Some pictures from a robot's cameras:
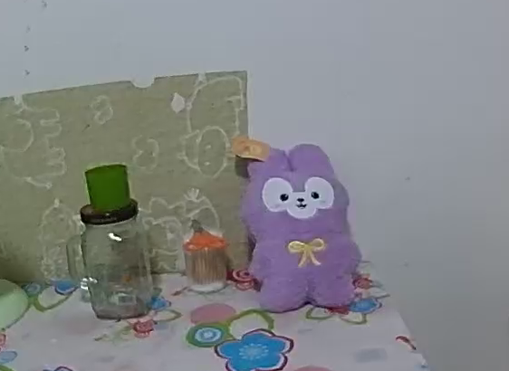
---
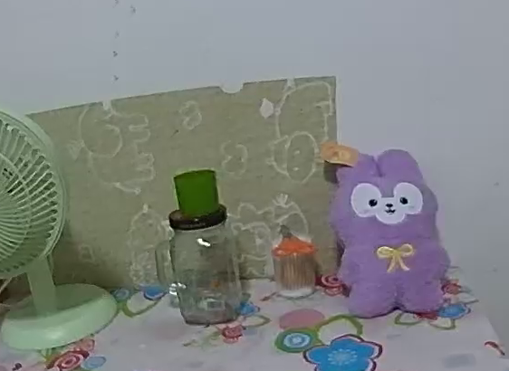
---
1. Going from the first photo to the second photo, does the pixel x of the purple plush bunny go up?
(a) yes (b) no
(a)
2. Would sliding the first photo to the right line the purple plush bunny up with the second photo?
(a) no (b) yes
(b)
